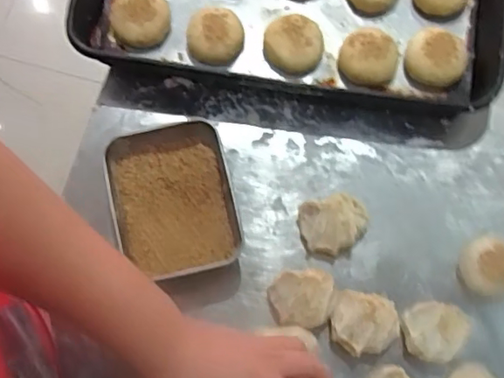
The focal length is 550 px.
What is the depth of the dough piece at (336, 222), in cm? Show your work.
Edge pixels: (296, 224), (368, 224)
Actual size ≈ 6.5 cm
Apparent size = 368 − 296 = 72 px
Distance = focal length × actual size / apparent size = 550 × 6.5 / 72 = 49.7 cm
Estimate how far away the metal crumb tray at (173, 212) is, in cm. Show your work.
Edge pixels: (151, 128), (186, 277)
Actual size ≈ 14.0 cm
Apparent size = √((186 − 151)² + (277 − 128)²) = 153 px
Distance = focal length × actual size / apparent size = 550 × 14.0 / 153 = 50.3 cm
